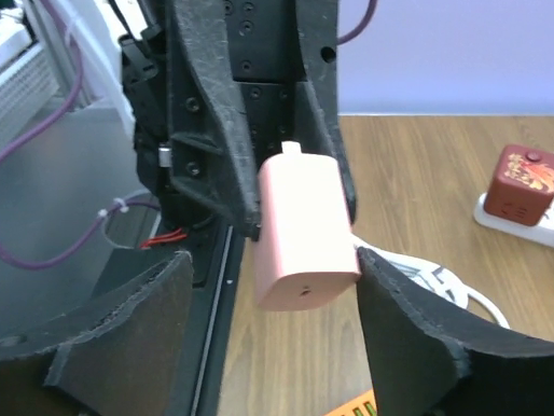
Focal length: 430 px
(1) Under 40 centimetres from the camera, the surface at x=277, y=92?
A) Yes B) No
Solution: A
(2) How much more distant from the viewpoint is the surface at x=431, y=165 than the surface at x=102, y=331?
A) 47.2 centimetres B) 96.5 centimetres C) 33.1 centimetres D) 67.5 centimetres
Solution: A
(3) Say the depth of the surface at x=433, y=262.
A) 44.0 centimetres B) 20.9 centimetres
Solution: A
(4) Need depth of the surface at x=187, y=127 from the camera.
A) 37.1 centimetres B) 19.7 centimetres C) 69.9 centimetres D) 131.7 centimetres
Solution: B
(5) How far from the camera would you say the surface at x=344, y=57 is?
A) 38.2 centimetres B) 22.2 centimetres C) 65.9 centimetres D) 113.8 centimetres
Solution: C
